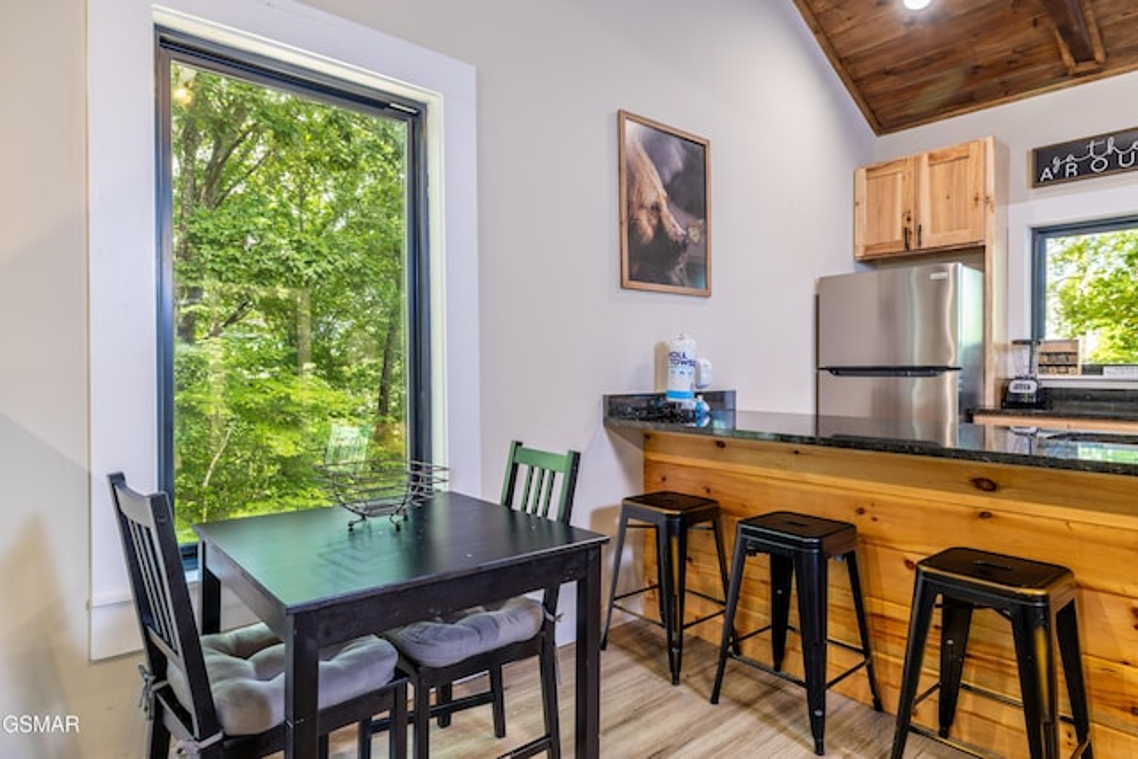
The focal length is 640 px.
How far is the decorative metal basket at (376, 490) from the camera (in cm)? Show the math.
Edge pixels: (322, 476), (447, 478)
Actual size ≈ 36.8 cm
Size in the image = √((447 - 322)² + (478 - 476)²) = 125 px
Depth = focal length × actual size / size in the image = 640 × 36.8 / 125 = 188.4 cm
